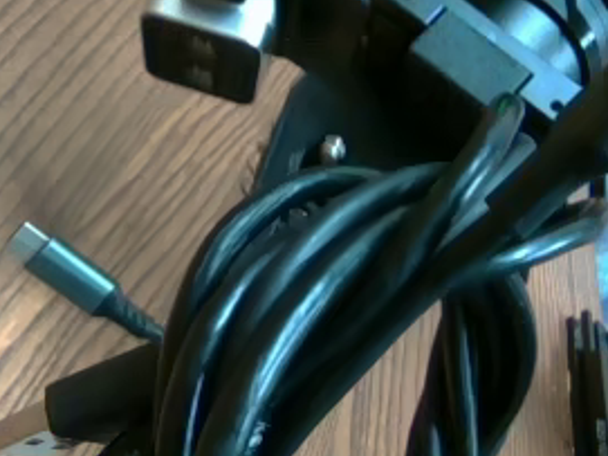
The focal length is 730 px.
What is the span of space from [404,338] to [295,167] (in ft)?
0.919

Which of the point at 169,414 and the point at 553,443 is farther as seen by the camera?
the point at 553,443

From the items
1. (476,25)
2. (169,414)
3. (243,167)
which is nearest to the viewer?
(169,414)

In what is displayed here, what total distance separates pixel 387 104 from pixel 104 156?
0.183 m

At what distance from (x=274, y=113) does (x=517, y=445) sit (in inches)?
10.42

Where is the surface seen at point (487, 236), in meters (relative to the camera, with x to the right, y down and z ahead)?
(0.023, 0.001, 0.097)

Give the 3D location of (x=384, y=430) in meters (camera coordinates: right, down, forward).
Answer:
(0.041, 0.108, 0.399)

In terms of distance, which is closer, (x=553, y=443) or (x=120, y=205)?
(x=120, y=205)

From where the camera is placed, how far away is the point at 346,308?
0.097 metres

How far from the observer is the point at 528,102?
181 mm

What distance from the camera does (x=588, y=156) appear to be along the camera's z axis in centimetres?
9.1

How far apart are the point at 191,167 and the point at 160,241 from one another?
2.37 inches

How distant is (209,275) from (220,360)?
0.041 feet

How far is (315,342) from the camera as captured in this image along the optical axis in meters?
0.097

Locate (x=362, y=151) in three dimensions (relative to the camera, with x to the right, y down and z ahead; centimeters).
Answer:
(1.5, -2.1, 20.2)

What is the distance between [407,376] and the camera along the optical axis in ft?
1.446

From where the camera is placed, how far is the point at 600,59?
0.226 metres

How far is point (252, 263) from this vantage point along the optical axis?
93 mm

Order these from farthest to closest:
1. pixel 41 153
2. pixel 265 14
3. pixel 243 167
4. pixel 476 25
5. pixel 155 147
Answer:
pixel 243 167 → pixel 155 147 → pixel 41 153 → pixel 265 14 → pixel 476 25

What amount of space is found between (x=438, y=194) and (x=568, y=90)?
3.87 inches

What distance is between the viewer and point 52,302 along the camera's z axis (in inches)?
11.10

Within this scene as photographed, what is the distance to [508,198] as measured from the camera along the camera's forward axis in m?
0.096

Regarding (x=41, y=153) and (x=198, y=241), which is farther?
(x=198, y=241)
